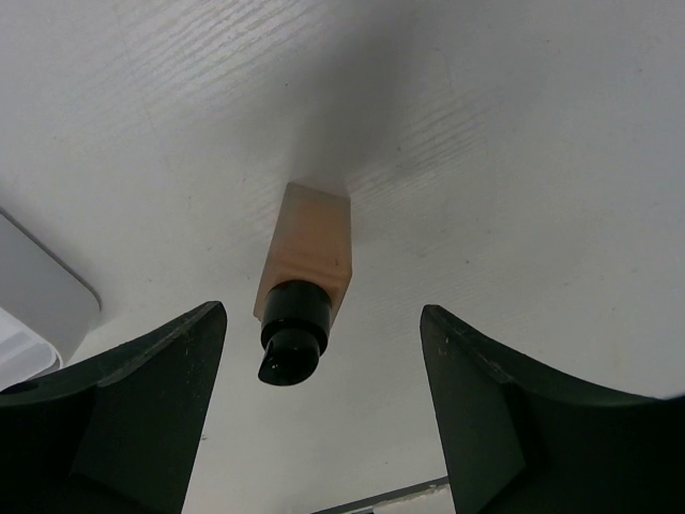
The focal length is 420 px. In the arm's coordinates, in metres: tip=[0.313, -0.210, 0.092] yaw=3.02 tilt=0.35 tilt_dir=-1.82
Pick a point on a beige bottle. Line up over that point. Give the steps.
Beige bottle: pixel (307, 268)
Where the gripper would land: (322, 311)
Offset right in the picture ≈ -0.005 m
Offset up in the picture ≈ 0.016 m
Picture right, in the arm's axes = (cos(yaw), sin(yaw)) = (cos(3.02), sin(3.02)) = (-0.993, 0.121)
Picture up, in the arm's axes = (-sin(yaw), cos(yaw)) = (-0.121, -0.993)
Move = offset right × picture right + offset up × picture up = -0.005 × (-0.993, 0.121) + 0.016 × (-0.121, -0.993) = (0.003, -0.016) m
New position = tip + move = (0.313, -0.210) + (0.003, -0.016) = (0.316, -0.226) m
Length of the move = √(0.003² + (-0.016)²) = 0.016 m
Lined up before moving (within 0.02 m)? 0.016 < 0.02, so yes
